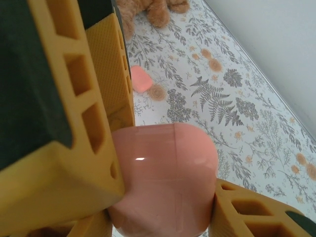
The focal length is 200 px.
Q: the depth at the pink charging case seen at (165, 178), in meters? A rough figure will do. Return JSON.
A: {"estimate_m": 0.06}
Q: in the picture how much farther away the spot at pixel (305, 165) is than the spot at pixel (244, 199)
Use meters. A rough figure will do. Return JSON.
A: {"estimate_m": 0.41}
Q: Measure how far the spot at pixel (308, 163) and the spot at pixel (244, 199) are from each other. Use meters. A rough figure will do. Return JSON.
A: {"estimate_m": 0.55}
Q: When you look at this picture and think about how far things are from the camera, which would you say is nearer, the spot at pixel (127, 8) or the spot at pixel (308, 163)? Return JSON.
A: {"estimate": "spot at pixel (127, 8)"}
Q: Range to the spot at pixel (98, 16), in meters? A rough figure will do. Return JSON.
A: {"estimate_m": 0.09}
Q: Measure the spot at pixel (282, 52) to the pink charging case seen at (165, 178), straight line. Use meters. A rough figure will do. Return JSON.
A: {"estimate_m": 0.63}
